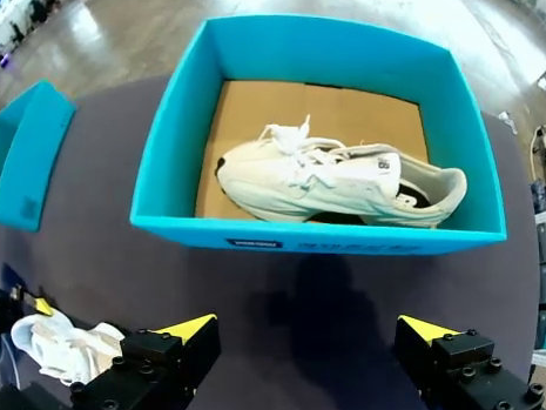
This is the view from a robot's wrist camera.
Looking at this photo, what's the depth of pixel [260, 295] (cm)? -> roughly 30.3 centimetres
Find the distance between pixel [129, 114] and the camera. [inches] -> roughly 16.0 inches
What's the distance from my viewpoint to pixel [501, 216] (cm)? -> roughly 17.9 centimetres
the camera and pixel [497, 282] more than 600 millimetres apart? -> no
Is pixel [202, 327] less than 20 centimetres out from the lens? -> yes
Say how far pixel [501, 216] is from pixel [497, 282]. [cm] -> roughly 21.2 centimetres
